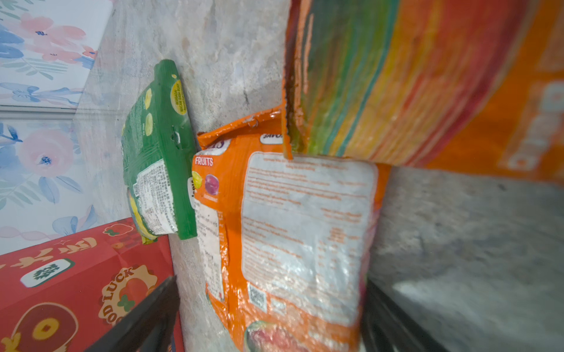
Operator: How do I get my jaws over to the green packet at [159, 158]? Need all three directions. I need it in cm. Spell it out.
Robot: left: nine centimetres, up: three centimetres, forward: nine centimetres
